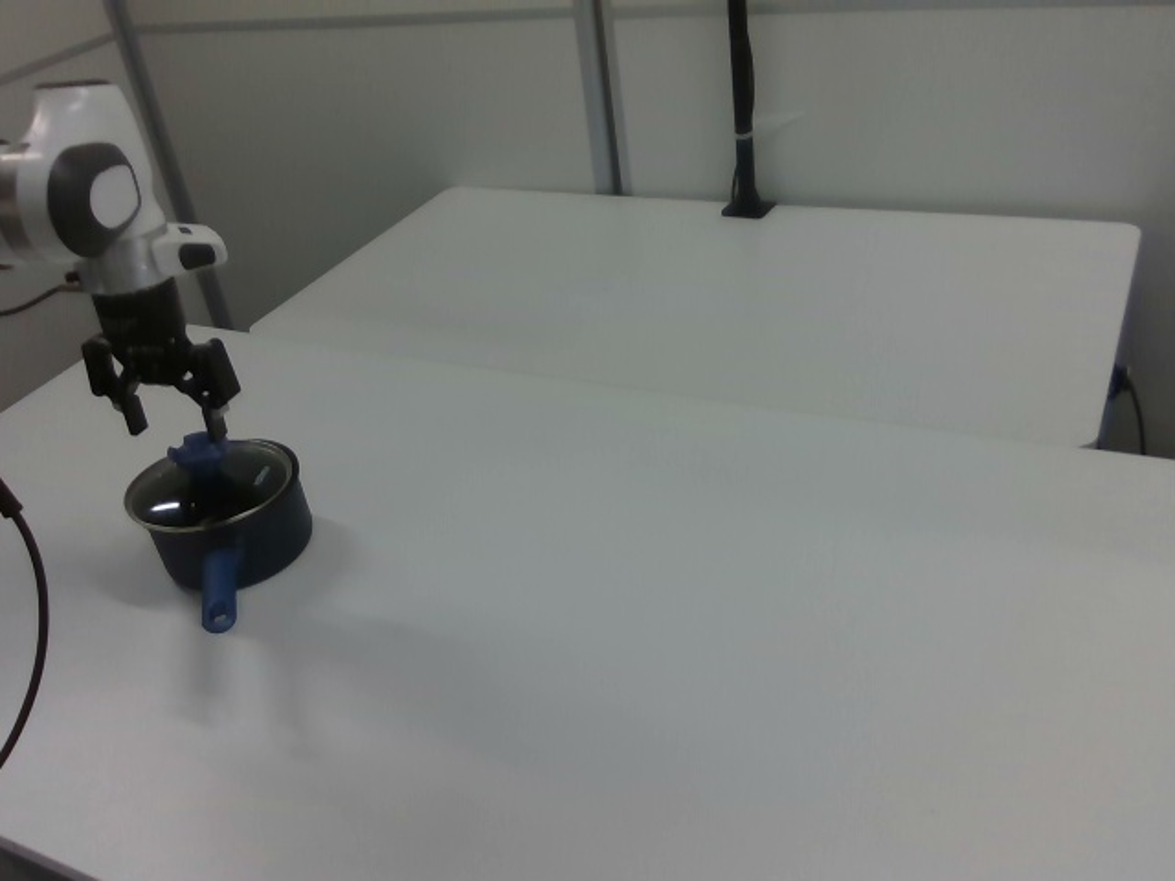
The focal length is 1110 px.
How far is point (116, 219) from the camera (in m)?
0.923
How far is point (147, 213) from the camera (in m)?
1.002
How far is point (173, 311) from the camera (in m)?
1.052
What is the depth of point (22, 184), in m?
0.873
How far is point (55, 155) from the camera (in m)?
0.884
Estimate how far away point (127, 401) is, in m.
1.120
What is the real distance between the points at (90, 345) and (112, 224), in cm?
21.1
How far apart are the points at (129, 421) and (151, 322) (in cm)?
14.0
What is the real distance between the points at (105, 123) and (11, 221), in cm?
12.4
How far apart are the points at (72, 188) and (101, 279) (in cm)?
13.6
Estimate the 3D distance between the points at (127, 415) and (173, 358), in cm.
10.1
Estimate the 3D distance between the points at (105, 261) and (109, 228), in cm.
8.9
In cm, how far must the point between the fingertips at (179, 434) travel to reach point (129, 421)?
5.0
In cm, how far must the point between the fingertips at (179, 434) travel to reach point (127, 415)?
5.3
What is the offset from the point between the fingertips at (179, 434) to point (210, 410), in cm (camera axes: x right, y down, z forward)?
4.4, -2.3, -3.7
